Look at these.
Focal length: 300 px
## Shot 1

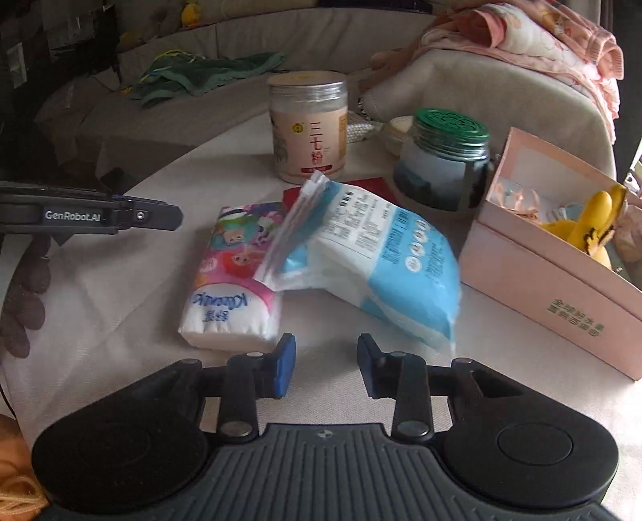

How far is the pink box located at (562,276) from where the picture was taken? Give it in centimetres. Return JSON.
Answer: {"value_cm": 14.1}
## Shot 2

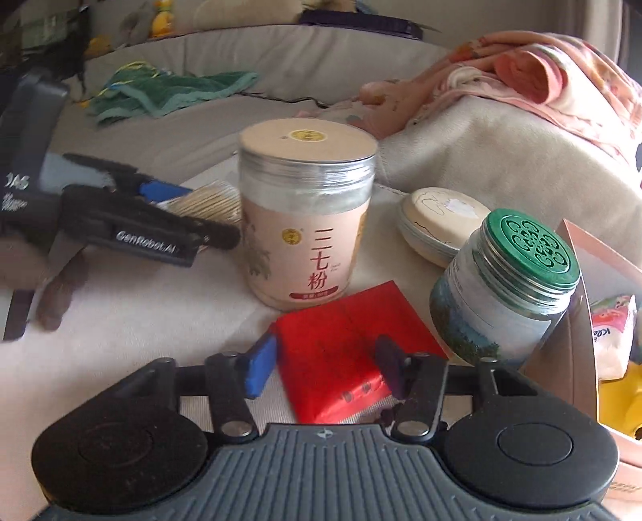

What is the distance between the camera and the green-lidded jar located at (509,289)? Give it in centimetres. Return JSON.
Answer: {"value_cm": 12.5}
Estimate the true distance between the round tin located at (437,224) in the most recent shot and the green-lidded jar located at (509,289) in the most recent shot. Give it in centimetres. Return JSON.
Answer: {"value_cm": 9.4}
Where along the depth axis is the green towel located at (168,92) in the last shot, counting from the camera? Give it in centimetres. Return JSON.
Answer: {"value_cm": 71.0}
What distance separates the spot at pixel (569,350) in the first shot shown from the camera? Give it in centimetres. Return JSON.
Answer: {"value_cm": 15.6}
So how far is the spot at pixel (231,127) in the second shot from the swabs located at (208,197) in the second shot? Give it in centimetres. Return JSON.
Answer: {"value_cm": 47.1}
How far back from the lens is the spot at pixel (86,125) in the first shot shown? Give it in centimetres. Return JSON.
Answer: {"value_cm": 93.2}
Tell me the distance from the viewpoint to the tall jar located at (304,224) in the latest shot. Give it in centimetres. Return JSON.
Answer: {"value_cm": 14.1}
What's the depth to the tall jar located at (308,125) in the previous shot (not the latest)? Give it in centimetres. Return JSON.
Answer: {"value_cm": 23.5}
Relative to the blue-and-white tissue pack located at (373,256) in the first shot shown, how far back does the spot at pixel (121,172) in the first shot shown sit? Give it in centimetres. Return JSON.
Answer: {"value_cm": 74.8}
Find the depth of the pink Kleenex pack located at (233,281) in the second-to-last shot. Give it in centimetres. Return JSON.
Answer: {"value_cm": 16.9}
